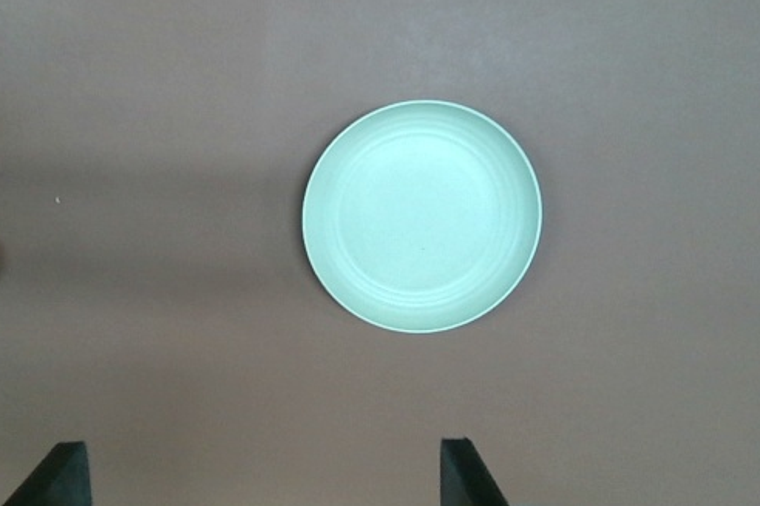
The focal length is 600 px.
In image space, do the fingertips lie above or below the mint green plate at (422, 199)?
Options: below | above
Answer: below
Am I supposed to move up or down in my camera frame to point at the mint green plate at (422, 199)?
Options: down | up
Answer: up
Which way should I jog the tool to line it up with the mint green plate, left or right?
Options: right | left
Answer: right
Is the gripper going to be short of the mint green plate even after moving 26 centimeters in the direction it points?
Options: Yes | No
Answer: Yes
